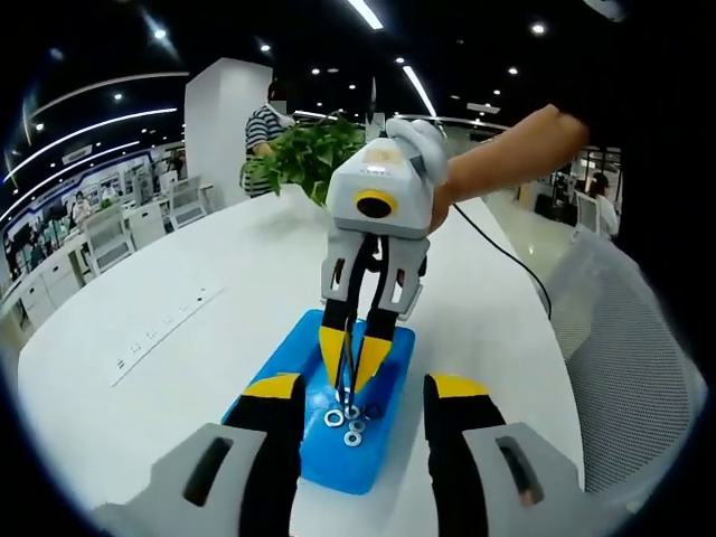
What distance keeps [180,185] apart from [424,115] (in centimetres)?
530.4

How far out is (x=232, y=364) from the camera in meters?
0.24

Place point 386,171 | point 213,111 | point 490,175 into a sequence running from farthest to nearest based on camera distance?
point 213,111
point 490,175
point 386,171

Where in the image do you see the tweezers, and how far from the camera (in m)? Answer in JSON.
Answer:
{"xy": [348, 363], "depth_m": 0.173}

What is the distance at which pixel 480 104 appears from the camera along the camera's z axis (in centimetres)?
399.5

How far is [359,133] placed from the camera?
0.64 m

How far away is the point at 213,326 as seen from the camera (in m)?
0.30

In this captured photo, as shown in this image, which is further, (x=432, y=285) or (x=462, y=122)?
(x=462, y=122)

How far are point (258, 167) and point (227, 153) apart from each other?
275.8 centimetres

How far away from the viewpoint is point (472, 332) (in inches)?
11.60

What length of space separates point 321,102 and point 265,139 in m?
4.28

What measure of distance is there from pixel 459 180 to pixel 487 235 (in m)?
0.48

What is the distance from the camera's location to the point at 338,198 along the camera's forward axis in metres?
0.15

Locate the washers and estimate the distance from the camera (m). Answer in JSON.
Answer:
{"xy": [357, 425], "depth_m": 0.185}

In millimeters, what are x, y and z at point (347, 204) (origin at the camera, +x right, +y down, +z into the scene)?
(-11, -44, 155)

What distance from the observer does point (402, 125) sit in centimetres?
14.2

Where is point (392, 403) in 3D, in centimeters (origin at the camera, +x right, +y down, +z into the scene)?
(2.3, 10.5, 16.4)

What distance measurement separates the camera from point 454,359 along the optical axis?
257 millimetres

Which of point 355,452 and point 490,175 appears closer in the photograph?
point 355,452
